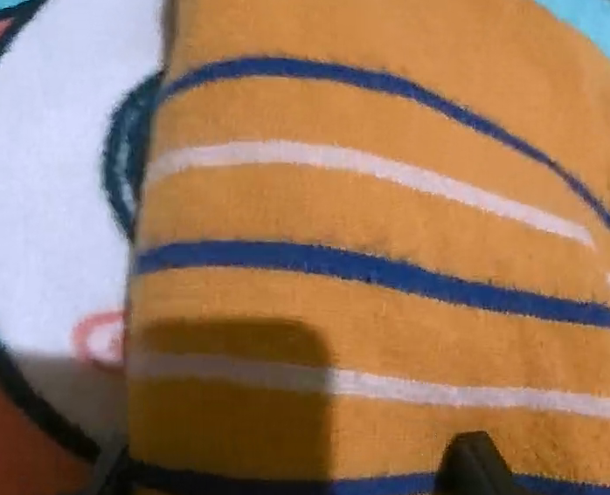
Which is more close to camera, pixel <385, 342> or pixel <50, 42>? Pixel <385, 342>.
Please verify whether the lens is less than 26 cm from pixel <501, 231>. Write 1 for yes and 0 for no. 1
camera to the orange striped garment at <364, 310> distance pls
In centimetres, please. 9.6 cm.
